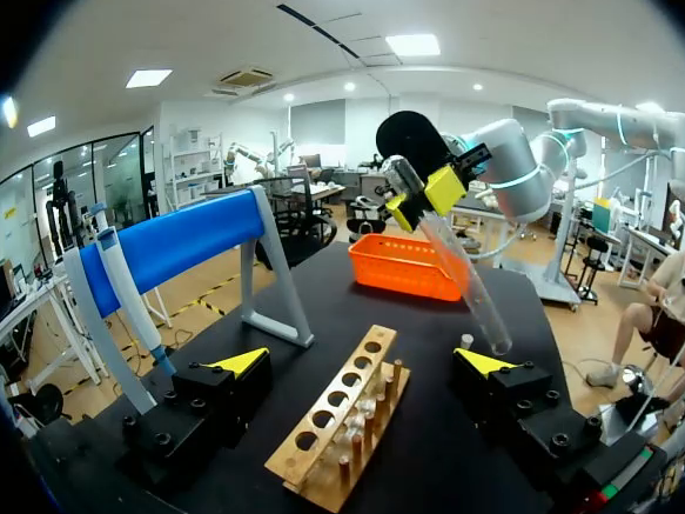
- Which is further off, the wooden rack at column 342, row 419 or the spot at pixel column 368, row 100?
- The spot at pixel column 368, row 100 is the more distant one.
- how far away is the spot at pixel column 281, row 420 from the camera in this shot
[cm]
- 28.0 cm from the camera.
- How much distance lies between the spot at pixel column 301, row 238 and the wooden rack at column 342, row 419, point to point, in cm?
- ~172.8 cm
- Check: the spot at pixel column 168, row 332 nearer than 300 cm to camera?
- Yes
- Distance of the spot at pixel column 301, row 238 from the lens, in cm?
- The depth is 187.8 cm.
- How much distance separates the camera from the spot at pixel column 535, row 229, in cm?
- Depth: 381.7 cm.
